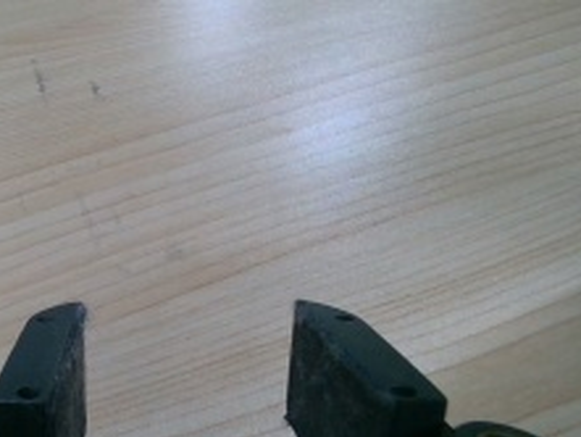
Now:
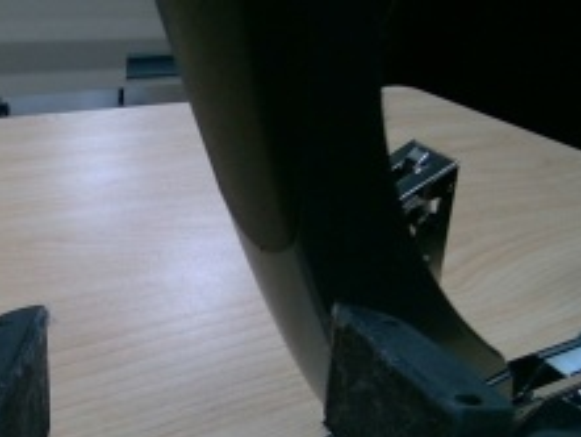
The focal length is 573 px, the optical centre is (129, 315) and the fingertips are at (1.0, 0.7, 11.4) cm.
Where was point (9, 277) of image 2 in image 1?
[126, 42]
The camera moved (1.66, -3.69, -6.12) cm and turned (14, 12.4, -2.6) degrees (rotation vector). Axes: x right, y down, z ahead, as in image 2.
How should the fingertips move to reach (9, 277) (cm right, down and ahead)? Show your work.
In image 1: (126, 42)
Lens distortion: small
With the camera's turn undone = (126, 42) rotated by (-14, -12.4, 2.6) degrees = (13, 193)
Disparity in y = 193 - 277 = -84 px
Pixels from centre = 193 - 315 = -122 px
Depth = (focal length * move down - pixels from centre * move ahead) / disparity = (573 * (-3.69) - (-122) * (-6.12)) / (-84) = (-2114.37 - 746.64) / (-84) = -2861.01 / (-84) = 34.1 cm
Right of the camera = (x - centre x) * depth / focal length = (9 - 129) * 34.1 / 573 = -7.1 cm
Down from the camera = (y - centre y) * depth / focal length = (277 - 315) * 34.1 / 573 = -2.3 cm
Offset = (right, down, depth) - fingertips = (-7.1, -2.3, 34.1) - (1.0, 0.7, 11.4) = (-8.1, -3.0, 22.7) cm
Would closing now pinch that exact spot? no
